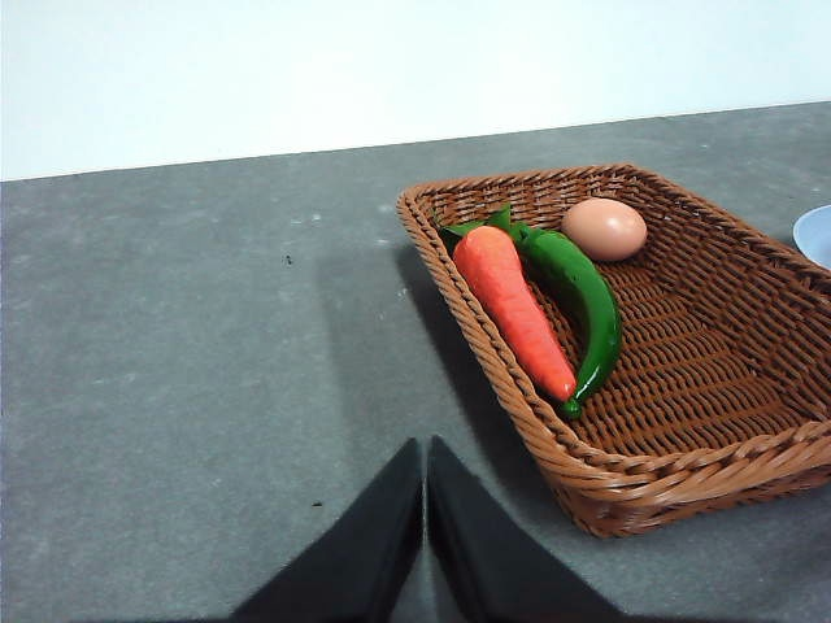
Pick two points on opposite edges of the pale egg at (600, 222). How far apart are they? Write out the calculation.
Actual span ~ 5.4 cm
Opposite edges: (579, 202), (634, 254)
Apparent span = sqrt((634 - 579)**2 + (254 - 202)**2) = 76 px
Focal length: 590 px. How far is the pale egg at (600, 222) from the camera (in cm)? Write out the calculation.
Depth = focal length * actual span / apparent span = 590 * 5.4 / 76 = 41.9 cm
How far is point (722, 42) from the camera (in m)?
0.789
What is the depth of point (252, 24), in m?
0.641
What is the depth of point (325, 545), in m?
0.081
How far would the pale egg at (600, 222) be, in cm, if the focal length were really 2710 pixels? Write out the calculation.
Depth = focal length * actual span / apparent span = 2710 * 5.4 / 76 = 192.6 cm
